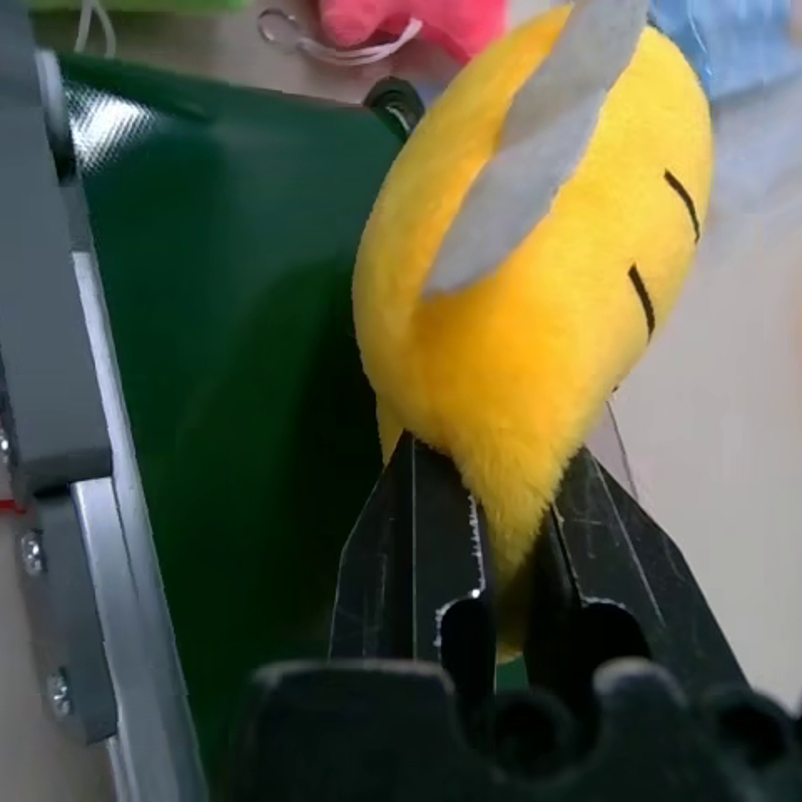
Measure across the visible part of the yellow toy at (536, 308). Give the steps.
Actual size ≈ 4.2 cm
Endpoints: (364, 231), (639, 354)
Size in pixels = √((639 - 364)² + (354 - 231)²) = 301 px
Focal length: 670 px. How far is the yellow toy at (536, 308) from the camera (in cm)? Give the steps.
Depth = focal length × actual size / size in pixels = 670 × 4.2 / 301 = 9.3 cm
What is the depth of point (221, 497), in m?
0.111
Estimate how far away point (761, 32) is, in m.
0.446
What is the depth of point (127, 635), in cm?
9.7
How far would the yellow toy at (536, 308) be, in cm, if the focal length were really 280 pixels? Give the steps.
Depth = focal length × actual size / size in pixels = 280 × 4.2 / 301 = 3.9 cm
